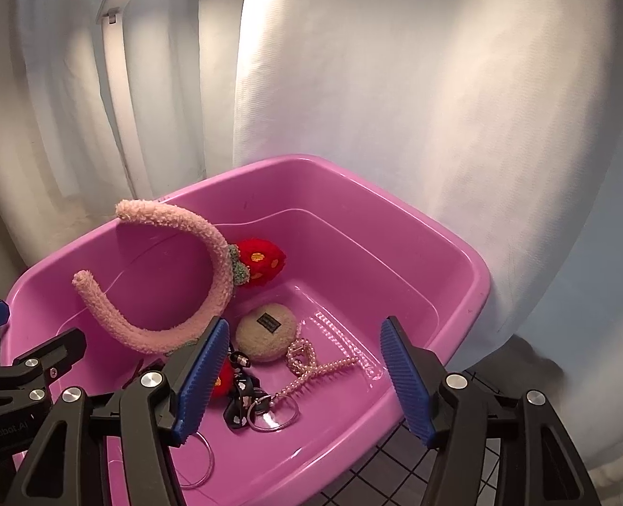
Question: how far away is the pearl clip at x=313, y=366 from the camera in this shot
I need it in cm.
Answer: About 28.0cm

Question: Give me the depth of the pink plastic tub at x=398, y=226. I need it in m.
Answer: About 0.242m

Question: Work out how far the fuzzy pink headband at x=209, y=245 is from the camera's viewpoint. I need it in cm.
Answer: About 25.0cm

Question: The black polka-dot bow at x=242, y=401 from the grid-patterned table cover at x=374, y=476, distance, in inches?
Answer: About 6.4in

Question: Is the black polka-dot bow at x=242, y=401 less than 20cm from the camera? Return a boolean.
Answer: False

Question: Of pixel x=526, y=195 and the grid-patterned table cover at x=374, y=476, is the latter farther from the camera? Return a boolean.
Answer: True

